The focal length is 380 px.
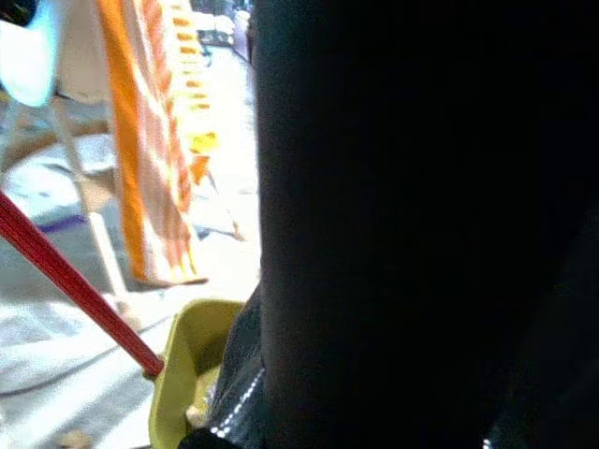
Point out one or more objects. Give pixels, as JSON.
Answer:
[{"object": "dustpan", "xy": [188, 366]}]

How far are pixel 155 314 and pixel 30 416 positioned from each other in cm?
35.1

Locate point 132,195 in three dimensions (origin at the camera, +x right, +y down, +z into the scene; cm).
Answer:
(-44.1, -5.7, 99.8)

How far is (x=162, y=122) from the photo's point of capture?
3.123ft

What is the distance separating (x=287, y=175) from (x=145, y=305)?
117.5 cm

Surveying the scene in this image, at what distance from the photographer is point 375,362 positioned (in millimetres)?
54

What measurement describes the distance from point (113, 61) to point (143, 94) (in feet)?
0.291

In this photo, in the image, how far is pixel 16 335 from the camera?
3.140ft

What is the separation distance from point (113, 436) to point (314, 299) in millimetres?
950

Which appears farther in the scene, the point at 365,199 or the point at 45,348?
the point at 45,348

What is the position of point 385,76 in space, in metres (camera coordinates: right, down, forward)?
(0.010, -0.017, 0.046)

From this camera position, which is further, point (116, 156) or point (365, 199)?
point (116, 156)

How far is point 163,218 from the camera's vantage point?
107.8cm

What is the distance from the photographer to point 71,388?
2.833ft

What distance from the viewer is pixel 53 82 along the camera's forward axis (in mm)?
869

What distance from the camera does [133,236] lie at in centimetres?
105.9

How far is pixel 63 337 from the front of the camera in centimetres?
97.1
